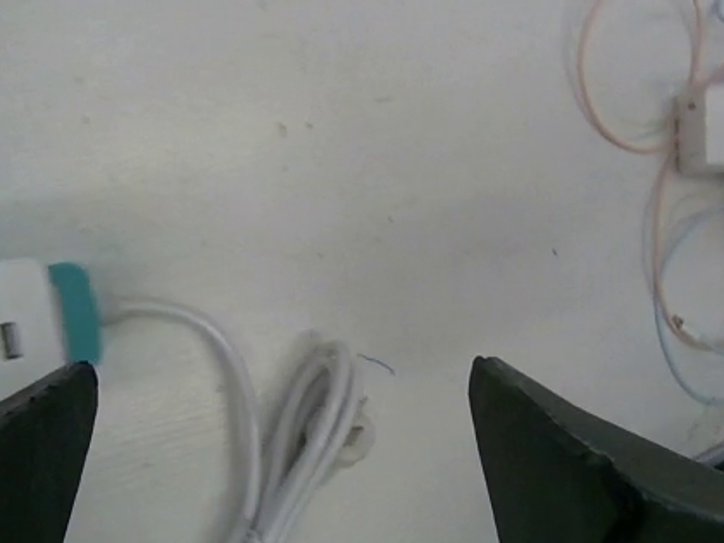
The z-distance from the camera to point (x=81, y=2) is 304 mm.
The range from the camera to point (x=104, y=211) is 308 mm.
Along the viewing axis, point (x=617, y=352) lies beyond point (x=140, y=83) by 125 mm.
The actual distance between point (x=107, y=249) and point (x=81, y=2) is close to 116 mm.
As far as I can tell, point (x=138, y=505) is 316 mm from the camera.
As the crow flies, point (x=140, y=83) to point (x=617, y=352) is 330 mm.
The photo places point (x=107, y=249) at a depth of 309 mm.
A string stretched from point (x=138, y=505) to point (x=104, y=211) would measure 141 mm.
